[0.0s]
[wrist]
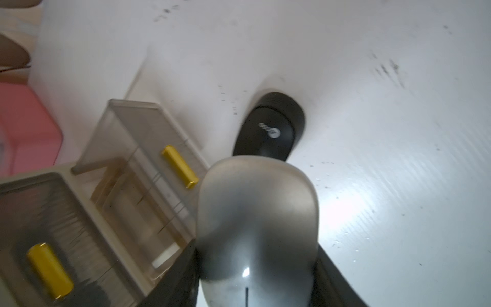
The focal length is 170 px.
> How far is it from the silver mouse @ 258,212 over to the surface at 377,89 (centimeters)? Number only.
15.6
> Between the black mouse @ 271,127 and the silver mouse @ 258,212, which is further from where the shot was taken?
black mouse
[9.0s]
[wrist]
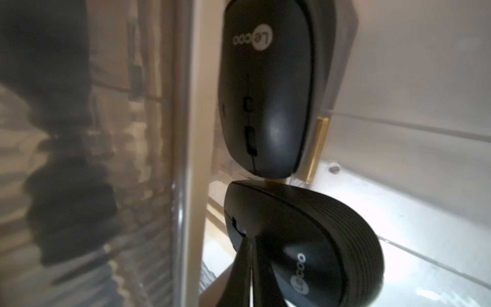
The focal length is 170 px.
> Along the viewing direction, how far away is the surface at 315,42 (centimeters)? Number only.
7.0
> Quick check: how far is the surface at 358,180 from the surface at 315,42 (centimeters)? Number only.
13.7
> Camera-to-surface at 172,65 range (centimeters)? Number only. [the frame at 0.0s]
22.2
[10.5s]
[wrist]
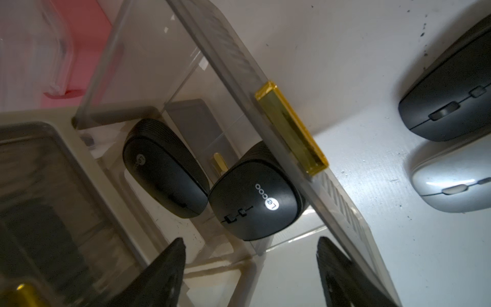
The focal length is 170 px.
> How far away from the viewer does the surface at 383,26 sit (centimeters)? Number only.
14.9
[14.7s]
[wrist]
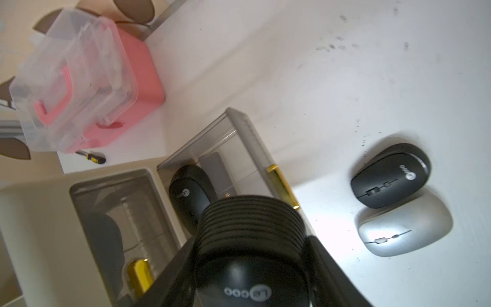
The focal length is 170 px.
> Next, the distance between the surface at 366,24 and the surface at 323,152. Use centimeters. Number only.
17.8
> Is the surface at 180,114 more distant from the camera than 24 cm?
Yes.
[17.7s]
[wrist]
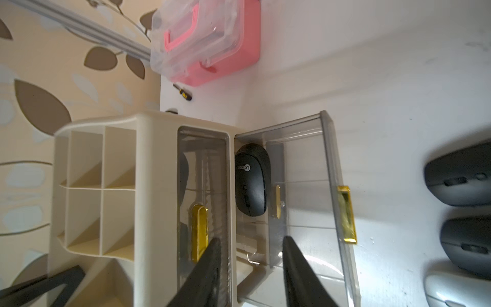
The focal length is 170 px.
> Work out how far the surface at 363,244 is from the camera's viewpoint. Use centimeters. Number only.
25.1
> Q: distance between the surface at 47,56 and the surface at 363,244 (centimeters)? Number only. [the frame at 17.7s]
84.5
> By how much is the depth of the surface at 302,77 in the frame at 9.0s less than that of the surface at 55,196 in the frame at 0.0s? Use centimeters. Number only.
13.1
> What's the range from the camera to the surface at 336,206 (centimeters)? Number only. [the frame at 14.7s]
27.2
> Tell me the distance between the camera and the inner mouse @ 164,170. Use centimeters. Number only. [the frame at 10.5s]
14.7
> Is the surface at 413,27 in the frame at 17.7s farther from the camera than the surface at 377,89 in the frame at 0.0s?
Yes.
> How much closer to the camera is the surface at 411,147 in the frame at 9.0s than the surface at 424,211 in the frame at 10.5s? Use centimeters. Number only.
4.4
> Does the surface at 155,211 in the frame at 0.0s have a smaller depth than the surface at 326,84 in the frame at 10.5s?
No.
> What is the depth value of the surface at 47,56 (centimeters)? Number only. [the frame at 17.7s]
47.5
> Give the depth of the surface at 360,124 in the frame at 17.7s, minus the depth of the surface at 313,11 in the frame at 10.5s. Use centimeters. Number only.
9.2
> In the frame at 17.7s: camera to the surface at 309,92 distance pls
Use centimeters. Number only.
30.6
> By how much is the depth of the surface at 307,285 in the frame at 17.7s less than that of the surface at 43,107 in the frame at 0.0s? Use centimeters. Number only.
27.7
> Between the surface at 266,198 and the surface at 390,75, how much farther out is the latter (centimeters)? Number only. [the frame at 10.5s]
3.2
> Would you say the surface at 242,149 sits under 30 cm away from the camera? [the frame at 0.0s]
Yes.
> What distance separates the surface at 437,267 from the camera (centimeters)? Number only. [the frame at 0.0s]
16.4
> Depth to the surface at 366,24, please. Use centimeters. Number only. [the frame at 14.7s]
24.2
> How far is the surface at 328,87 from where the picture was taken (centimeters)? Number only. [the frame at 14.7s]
26.2
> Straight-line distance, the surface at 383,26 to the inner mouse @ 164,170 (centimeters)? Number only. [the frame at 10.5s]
22.2
